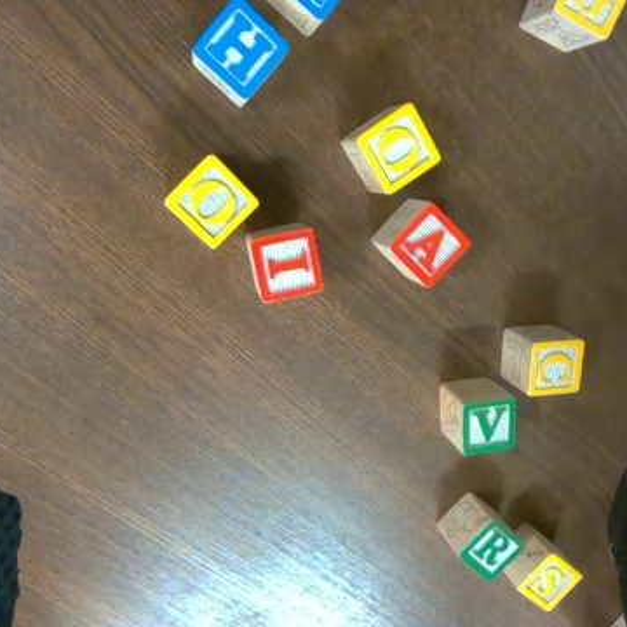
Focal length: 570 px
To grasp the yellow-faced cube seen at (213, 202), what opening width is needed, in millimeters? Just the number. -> 30
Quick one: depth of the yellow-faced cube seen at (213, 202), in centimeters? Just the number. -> 24.9
